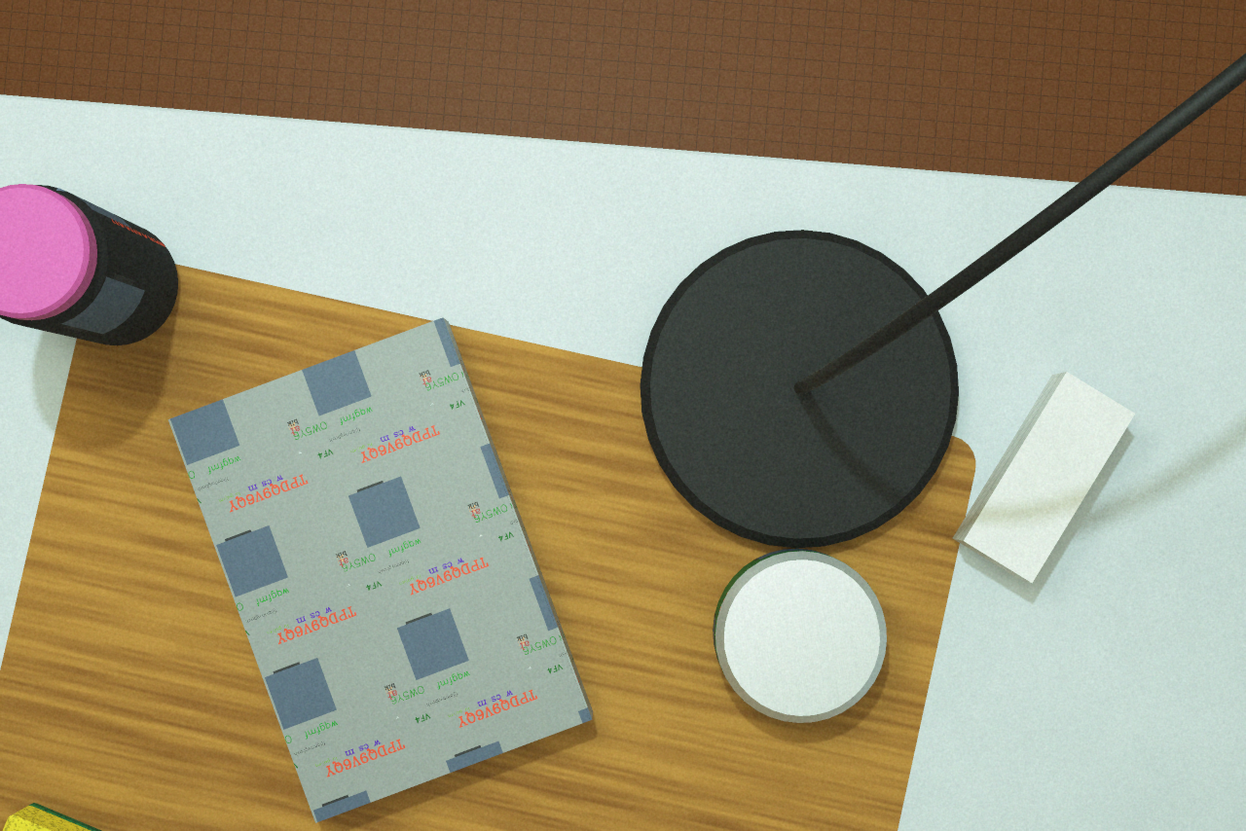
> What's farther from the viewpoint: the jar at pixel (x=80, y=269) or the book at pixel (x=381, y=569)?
book
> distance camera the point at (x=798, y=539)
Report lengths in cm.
86.8
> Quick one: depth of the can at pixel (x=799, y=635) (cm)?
84.9
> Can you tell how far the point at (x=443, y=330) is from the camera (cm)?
86.2
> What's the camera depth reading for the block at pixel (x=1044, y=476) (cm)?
85.6
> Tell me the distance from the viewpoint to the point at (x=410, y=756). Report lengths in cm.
85.6
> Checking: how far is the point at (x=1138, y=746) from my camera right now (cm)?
88.2
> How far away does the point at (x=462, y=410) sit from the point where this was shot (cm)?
86.1
